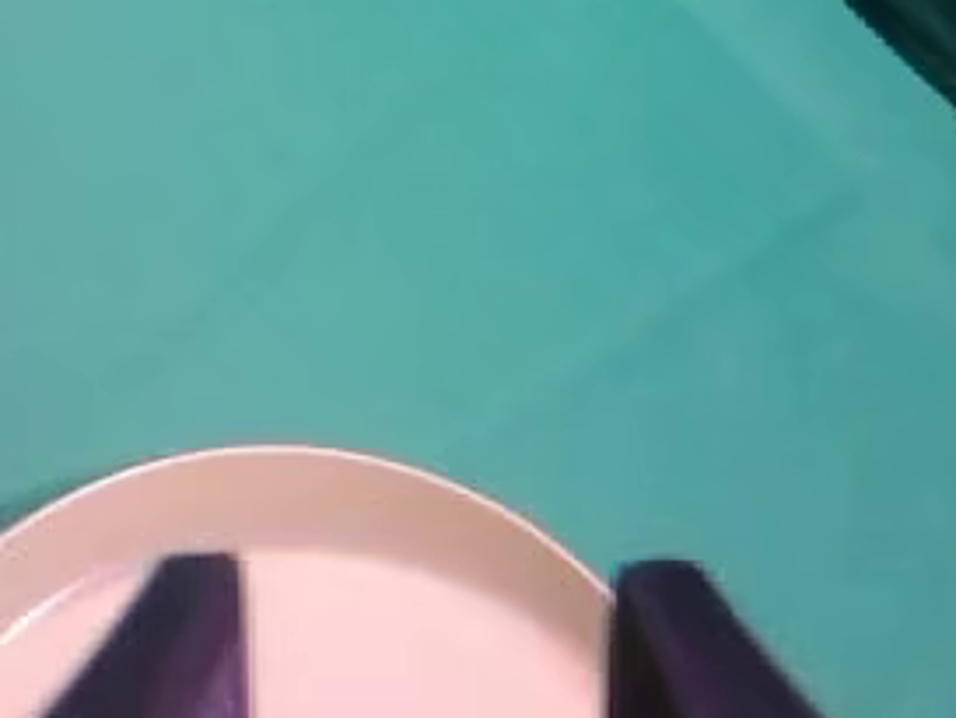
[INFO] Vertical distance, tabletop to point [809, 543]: 0.0 inches
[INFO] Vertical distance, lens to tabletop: 14.2 inches
